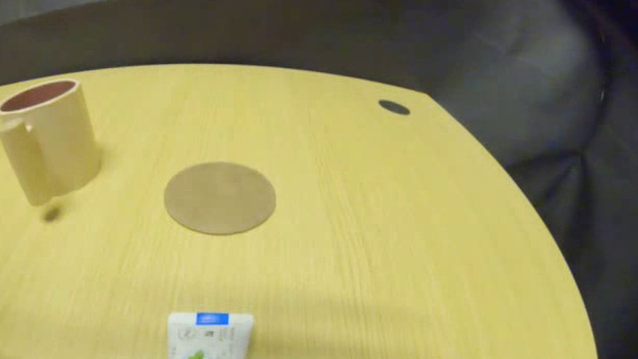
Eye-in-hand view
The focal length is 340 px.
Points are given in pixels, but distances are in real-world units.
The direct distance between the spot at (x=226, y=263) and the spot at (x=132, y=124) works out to 24.9 cm.
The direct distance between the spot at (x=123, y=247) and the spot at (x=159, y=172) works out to 9.8 cm.
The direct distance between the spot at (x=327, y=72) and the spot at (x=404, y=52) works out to 17.1 cm.
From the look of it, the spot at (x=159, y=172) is 26.9 cm from the camera.
